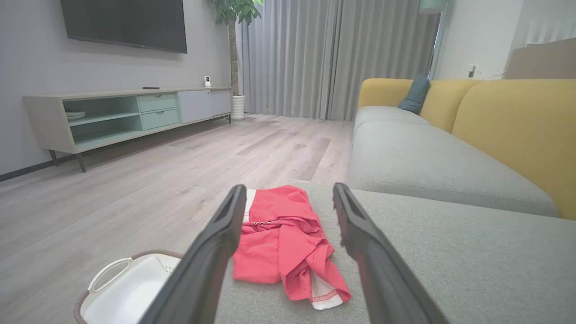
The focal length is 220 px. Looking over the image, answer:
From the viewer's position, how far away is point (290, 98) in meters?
3.908

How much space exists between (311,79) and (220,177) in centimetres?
286.5

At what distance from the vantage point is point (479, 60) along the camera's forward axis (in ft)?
5.916

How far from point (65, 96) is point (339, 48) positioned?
3414 millimetres

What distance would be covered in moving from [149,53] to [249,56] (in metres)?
2.028

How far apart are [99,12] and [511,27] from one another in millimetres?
3022

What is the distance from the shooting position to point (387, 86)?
2.631 metres

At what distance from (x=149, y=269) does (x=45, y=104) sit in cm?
151.6

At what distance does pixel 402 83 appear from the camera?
257.6 centimetres

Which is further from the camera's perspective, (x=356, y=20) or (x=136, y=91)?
(x=356, y=20)

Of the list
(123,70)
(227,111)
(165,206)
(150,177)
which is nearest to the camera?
(165,206)

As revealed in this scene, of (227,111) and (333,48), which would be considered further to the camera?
(333,48)

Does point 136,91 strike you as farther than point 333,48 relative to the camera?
No

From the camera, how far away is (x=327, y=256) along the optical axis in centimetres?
29.6

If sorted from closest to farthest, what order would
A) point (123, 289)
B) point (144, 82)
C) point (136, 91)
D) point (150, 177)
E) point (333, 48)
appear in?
1. point (123, 289)
2. point (150, 177)
3. point (136, 91)
4. point (144, 82)
5. point (333, 48)

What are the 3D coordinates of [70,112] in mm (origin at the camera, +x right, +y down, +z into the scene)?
(-1498, -407, 1445)

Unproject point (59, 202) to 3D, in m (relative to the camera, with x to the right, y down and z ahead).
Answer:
(-1.221, 0.165, 1.115)

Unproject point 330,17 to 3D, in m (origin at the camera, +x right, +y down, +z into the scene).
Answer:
(0.650, -2.365, 3.303)

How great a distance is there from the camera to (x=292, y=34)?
11.674 ft

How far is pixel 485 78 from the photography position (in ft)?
5.549

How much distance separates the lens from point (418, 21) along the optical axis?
304.5cm

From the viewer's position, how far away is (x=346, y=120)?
376.0 centimetres

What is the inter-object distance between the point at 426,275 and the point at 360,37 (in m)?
3.857
